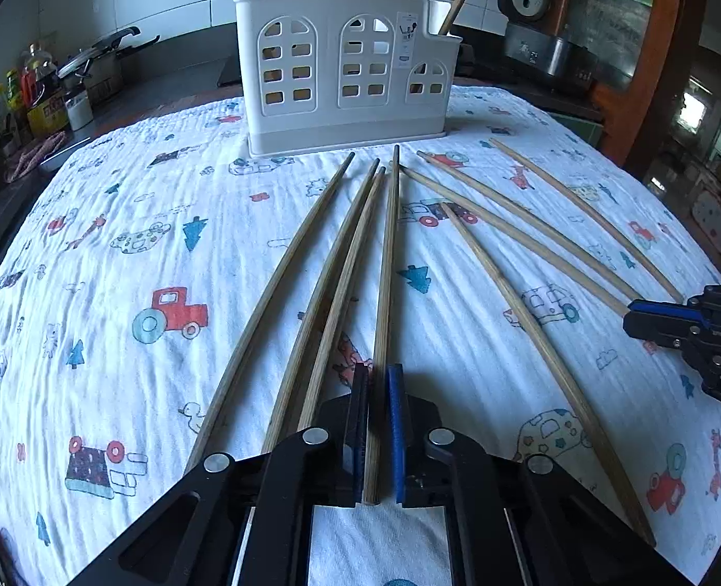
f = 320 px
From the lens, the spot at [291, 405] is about 118mm away.
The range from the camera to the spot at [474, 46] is 908mm.
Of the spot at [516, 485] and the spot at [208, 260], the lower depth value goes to the spot at [516, 485].
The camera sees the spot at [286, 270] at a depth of 164mm.
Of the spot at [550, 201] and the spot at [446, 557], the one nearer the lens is the spot at [446, 557].
